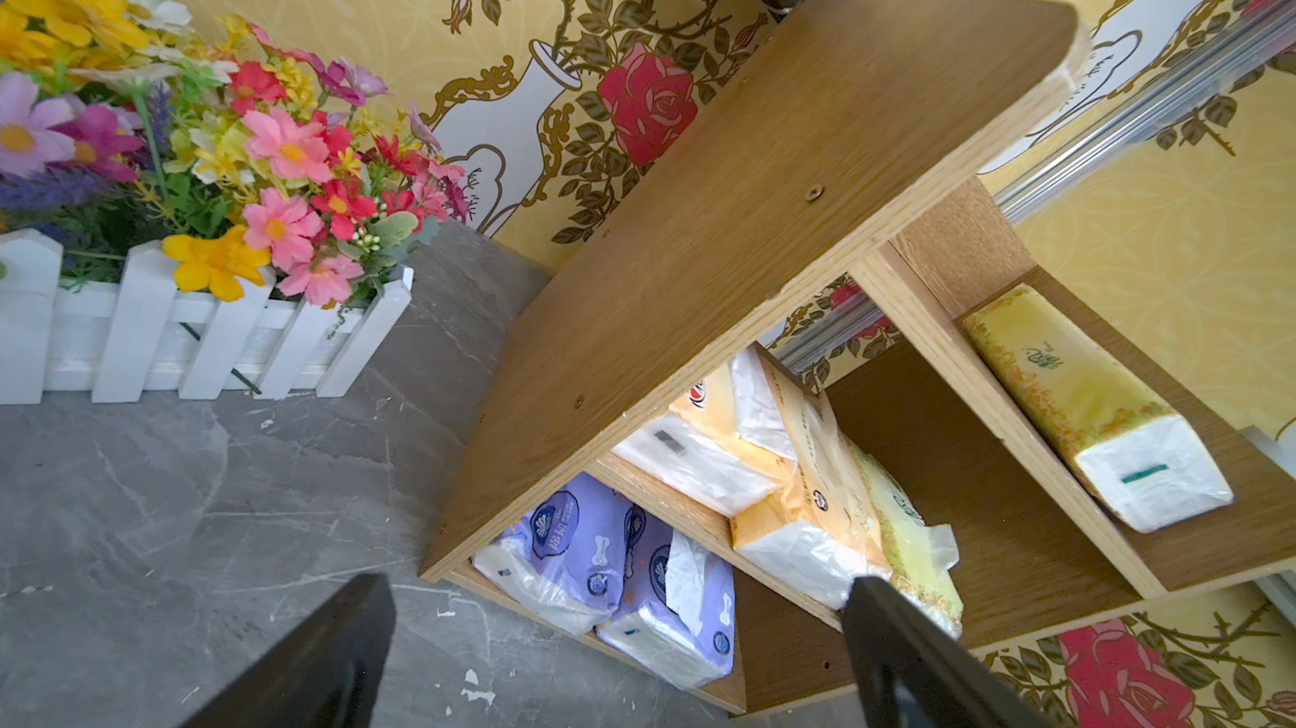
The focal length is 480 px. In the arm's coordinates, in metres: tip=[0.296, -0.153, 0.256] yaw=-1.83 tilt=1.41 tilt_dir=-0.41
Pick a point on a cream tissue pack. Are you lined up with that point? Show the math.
Cream tissue pack: pixel (1126, 440)
Spot straight below the gripper: below the image
Error right in the image ≈ 0.269 m
Error up in the image ≈ 0.117 m
Image right, in the arm's axes = (cos(yaw), sin(yaw)) = (cos(-1.83), sin(-1.83)) = (-0.256, -0.967)
Image up, in the arm's axes = (-sin(yaw), cos(yaw)) = (0.967, -0.256)
Move = error right · image right + error up · image up = 0.269 · (-0.256, -0.967) + 0.117 · (0.967, -0.256) = (0.044, -0.290) m
Target = tip + move = (0.296, -0.153) + (0.044, -0.290) = (0.340, -0.443) m
Distance to move = √(0.044² + (-0.290)²) = 0.293 m
Lined up (within 0.02 m)? 0.293 ≥ 0.02, so no
